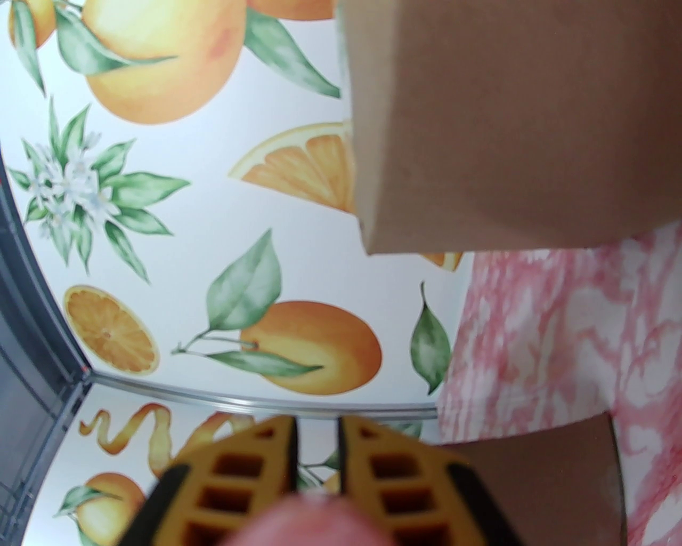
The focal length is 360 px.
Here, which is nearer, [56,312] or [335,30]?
[335,30]

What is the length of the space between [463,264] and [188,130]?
0.463 m

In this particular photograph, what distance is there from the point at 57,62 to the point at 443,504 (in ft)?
2.286

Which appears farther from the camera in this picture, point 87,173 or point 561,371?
point 87,173

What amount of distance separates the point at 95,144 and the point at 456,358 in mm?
712

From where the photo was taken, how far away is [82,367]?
2175 millimetres

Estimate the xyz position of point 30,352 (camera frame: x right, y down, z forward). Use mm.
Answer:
(-2515, 842, 2156)

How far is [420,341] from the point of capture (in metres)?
0.631

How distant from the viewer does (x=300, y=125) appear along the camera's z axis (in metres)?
0.446

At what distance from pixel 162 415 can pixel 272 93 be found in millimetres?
784

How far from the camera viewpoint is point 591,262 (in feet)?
0.629

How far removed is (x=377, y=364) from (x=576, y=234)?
0.577 m

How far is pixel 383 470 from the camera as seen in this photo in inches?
2.78

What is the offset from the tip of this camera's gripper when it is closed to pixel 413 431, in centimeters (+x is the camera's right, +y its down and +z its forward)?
(21.0, 34.6, 61.5)

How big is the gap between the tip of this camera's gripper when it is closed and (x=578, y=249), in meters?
0.232

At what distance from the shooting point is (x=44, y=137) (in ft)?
1.562

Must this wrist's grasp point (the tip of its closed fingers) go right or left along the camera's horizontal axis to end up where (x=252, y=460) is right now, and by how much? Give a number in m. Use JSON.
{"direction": "left", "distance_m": 0.017}

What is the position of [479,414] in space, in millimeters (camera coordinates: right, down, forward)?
(216, 213, 405)

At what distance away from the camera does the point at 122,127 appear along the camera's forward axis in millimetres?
463

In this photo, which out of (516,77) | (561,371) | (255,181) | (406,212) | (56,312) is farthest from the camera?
(56,312)

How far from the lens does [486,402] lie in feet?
1.264

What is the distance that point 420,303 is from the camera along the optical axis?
58.0cm

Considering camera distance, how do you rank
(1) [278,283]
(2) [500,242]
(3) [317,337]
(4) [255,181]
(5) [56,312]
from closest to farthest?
(2) [500,242] → (4) [255,181] → (1) [278,283] → (3) [317,337] → (5) [56,312]

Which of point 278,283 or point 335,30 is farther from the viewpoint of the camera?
point 278,283

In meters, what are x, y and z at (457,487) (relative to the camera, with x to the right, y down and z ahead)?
(0.026, 0.043, 0.051)

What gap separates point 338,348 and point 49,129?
70.2 centimetres

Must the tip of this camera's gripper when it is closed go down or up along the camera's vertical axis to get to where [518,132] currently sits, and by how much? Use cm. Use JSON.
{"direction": "up", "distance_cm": 7.1}
